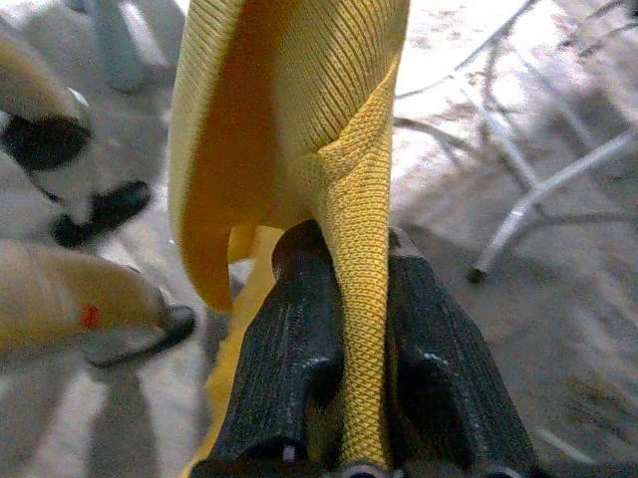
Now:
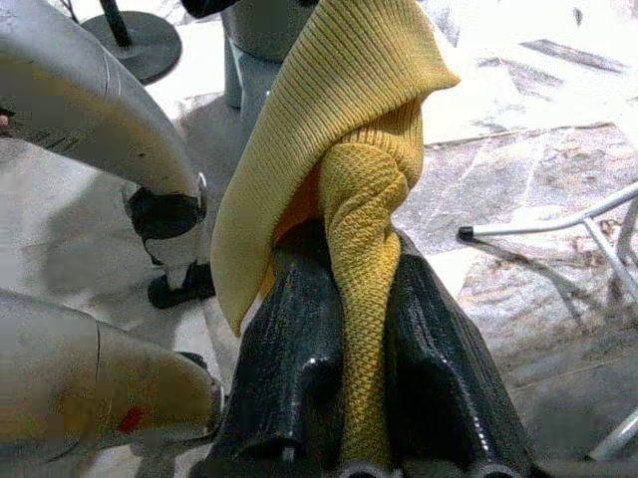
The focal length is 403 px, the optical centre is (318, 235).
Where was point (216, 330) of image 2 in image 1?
[138, 252]
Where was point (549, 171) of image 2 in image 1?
[420, 32]
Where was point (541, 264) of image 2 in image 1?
[423, 123]
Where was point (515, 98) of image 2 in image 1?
out of view
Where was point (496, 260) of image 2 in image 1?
hidden
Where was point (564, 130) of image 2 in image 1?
out of view
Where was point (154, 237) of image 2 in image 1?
[40, 168]
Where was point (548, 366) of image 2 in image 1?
[440, 209]
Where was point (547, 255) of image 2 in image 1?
[427, 113]
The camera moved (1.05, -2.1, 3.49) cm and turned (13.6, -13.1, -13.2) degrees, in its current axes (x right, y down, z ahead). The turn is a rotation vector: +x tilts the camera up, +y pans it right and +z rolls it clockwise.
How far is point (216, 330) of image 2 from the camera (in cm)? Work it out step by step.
In image 1: (138, 252)
Lens distortion: small
Without the rotation = (138, 252) rotated by (-13.6, 13.1, 13.2) degrees = (226, 315)
Parallax in y = 315 - 330 = -15 px
Pixels from centre = 315 - 235 = 80 px
Depth = (focal length * move down - pixels from centre * move ahead) / parallax = (403 * (-2.1) - 80 * 3.49) / (-15) = (-846.3 - 279.2) / (-15) = -1125.5 / (-15) = 75.0 cm
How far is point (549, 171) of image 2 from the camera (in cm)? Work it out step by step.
In image 1: (420, 32)
Lens distortion: small
Without the rotation = (420, 32) rotated by (-13.6, 13.1, 13.2) degrees = (548, 166)
Parallax in y = 166 - 171 = -5 px, too small to triangulate
Depth by eye: about 98.0 cm
